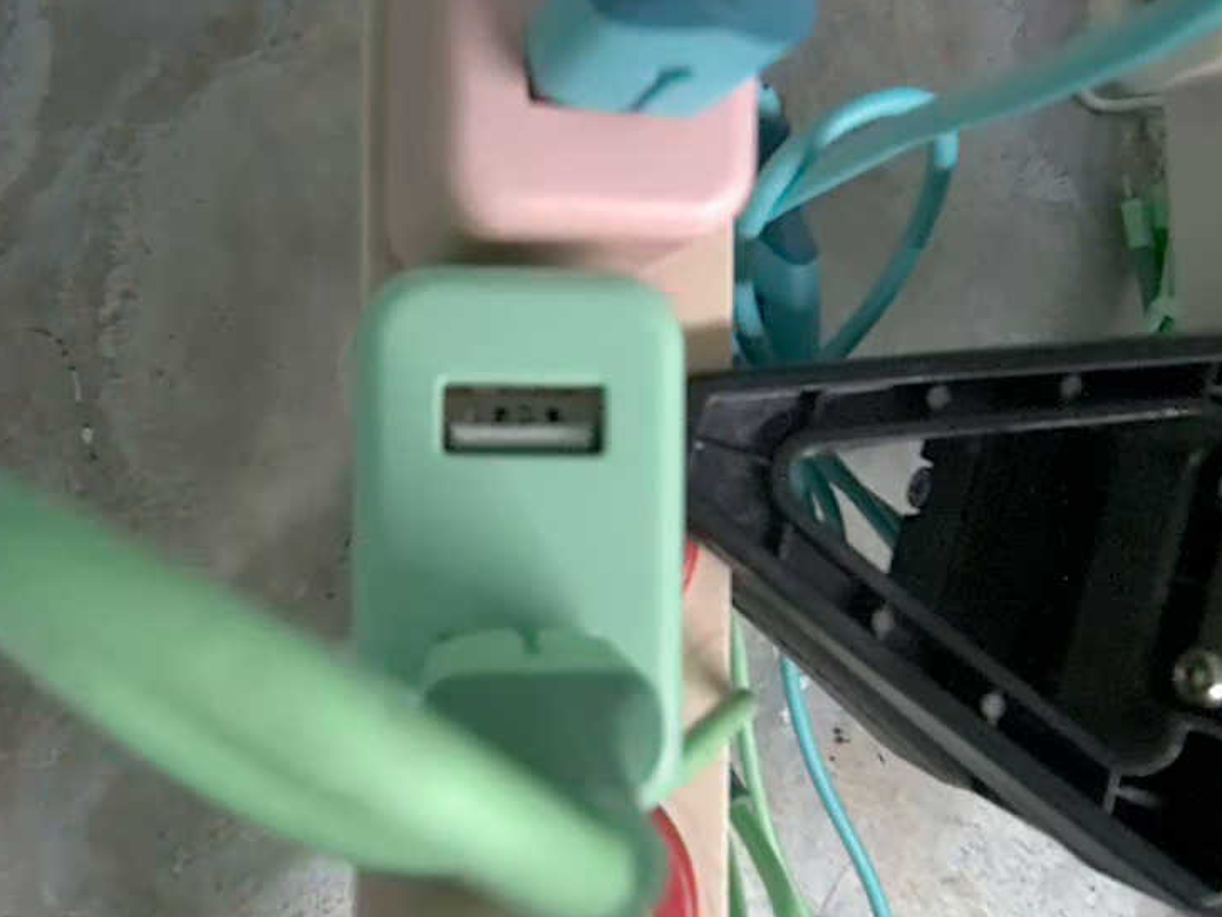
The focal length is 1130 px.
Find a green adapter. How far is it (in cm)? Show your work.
Location: (515, 367)
Edge pixels: (352, 546), (681, 552)
Span in the image = sqrt((681 - 352)^2 + (552 - 546)^2) = 329 px
True span: about 2.7 cm
Distance = focal length * true span / span in the image = 1130 * 2.7 / 329 = 9.3 cm
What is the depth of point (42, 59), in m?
0.197
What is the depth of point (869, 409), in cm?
14.3
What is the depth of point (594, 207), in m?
0.093
